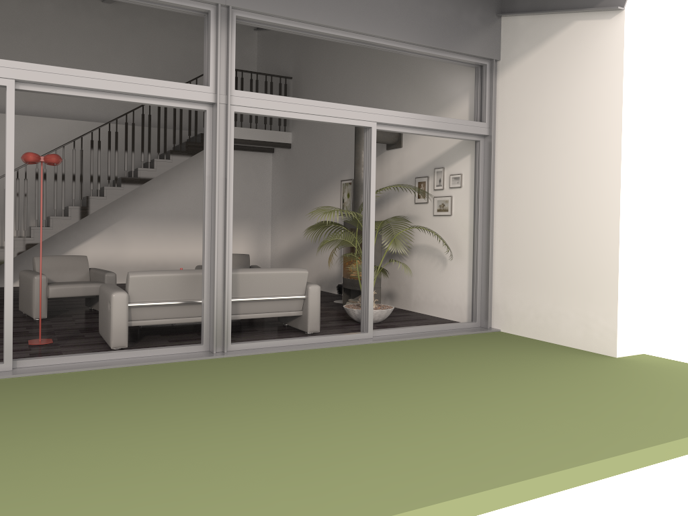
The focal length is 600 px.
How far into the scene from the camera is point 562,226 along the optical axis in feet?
19.6

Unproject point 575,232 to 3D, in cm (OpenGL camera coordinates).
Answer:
(227, 2, -584)

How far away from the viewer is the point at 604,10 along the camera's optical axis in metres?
5.54

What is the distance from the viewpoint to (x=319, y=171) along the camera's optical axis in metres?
10.7

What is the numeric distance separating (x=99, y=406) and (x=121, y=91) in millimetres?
2512

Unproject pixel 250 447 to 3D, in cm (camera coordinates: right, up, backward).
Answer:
(-48, -110, -310)

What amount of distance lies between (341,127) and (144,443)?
24.8ft

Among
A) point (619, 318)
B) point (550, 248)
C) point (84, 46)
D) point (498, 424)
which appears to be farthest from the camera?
point (84, 46)

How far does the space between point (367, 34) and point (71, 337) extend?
423cm

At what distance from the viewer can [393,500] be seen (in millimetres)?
2524

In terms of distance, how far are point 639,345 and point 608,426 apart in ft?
7.88

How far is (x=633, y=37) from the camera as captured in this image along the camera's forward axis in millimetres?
5457

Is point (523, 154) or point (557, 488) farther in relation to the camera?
point (523, 154)

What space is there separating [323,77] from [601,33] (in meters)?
5.81

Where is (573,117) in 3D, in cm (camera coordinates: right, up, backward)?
(226, 116, -588)

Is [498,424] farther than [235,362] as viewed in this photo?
No

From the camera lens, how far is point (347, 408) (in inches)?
149

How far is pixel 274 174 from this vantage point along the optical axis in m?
12.6

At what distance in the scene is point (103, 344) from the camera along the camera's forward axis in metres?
5.64

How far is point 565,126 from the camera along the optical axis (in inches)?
235

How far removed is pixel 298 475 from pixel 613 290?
386 centimetres

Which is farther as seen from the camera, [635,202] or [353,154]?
[353,154]

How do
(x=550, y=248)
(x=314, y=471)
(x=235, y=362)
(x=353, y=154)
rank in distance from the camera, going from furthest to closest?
(x=353, y=154), (x=550, y=248), (x=235, y=362), (x=314, y=471)
